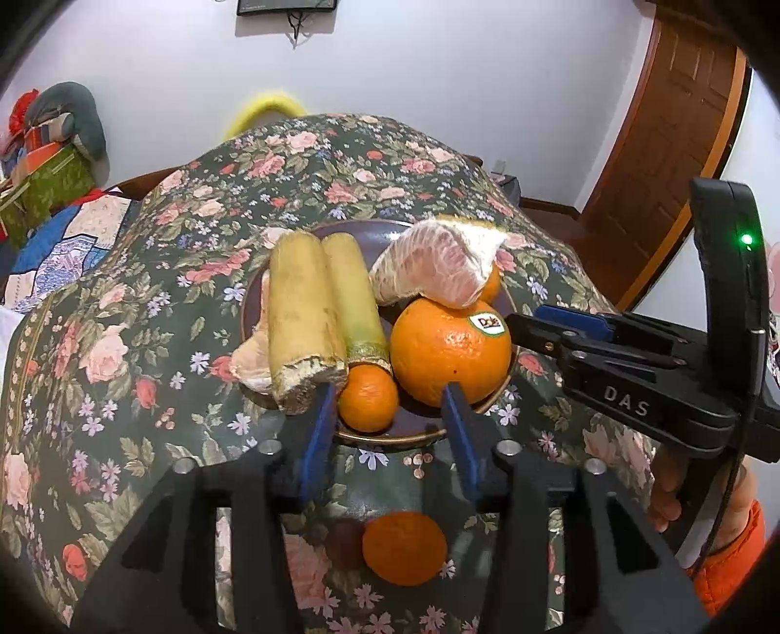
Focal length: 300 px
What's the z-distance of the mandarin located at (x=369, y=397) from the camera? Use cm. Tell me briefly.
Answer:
Around 13.5 cm.
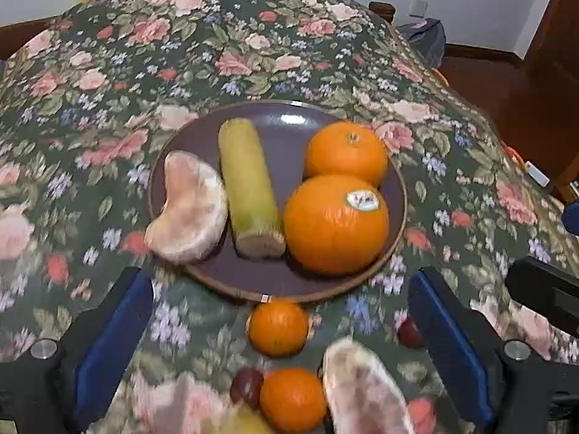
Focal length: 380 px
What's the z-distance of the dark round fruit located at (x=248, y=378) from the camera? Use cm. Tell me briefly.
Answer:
Around 18.3 cm.
